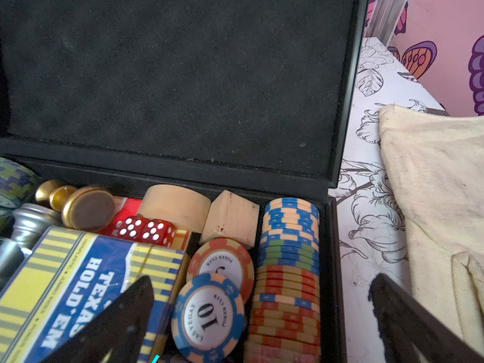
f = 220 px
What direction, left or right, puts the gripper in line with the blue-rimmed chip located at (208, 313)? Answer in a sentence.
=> In this image, the blue-rimmed chip located at (208, 313) sits on the gripper's left.
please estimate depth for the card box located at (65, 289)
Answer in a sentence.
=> Seen from the camera, the card box located at (65, 289) lies at a depth of 0.119m.
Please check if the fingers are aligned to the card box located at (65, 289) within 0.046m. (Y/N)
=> N
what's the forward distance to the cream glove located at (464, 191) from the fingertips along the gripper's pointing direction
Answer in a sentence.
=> The cream glove located at (464, 191) lies ahead of the gripper tips, along the gripper axis, by 0.094m.
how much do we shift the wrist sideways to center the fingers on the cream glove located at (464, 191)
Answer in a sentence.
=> I need to move sideways to line up with the cream glove located at (464, 191), and the move is 0.168m to the right.
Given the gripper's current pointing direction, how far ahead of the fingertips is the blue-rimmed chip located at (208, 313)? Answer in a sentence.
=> Along the tool axis, the blue-rimmed chip located at (208, 313) sits beyond the tool tip by 0.010m.
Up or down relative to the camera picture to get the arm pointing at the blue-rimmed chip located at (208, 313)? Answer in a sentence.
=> In image space, the end effector points at the blue-rimmed chip located at (208, 313) after moving down.
